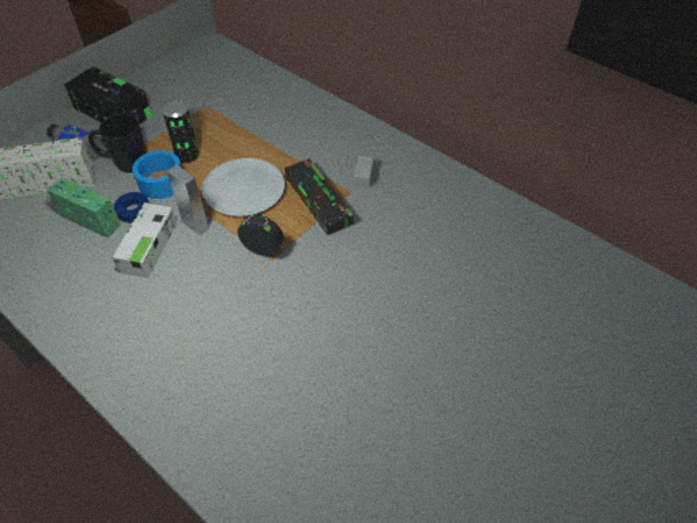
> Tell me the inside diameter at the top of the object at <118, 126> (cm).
8
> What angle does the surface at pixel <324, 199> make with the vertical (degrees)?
90
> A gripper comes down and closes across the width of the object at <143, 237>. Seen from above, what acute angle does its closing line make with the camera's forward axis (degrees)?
78
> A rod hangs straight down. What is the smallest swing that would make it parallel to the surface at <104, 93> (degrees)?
89
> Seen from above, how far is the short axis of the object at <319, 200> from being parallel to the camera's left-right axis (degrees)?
30
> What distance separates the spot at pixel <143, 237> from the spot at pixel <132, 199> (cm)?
15
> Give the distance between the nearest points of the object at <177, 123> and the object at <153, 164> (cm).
2
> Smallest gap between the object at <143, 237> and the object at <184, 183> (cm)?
1
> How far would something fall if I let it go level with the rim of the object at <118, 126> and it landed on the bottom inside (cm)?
10
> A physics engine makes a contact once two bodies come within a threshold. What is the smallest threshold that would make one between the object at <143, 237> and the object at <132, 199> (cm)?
1
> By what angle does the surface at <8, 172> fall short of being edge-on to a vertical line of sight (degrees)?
0
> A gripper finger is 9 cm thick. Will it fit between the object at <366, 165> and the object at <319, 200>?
nope
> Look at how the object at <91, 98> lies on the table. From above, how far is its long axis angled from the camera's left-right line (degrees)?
33
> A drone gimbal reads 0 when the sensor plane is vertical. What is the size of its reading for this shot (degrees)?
52
